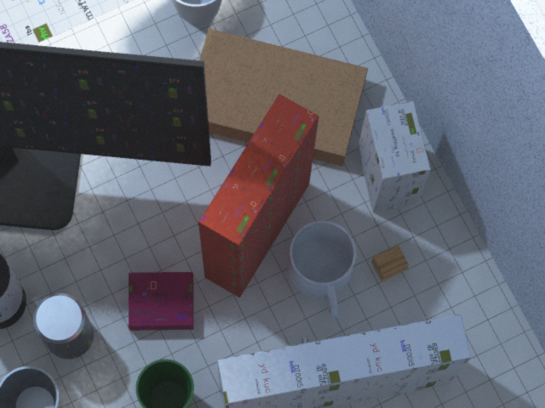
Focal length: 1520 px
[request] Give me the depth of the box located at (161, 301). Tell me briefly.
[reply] Roughly 6.7 feet from the viewpoint.
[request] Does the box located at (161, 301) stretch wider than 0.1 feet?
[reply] yes
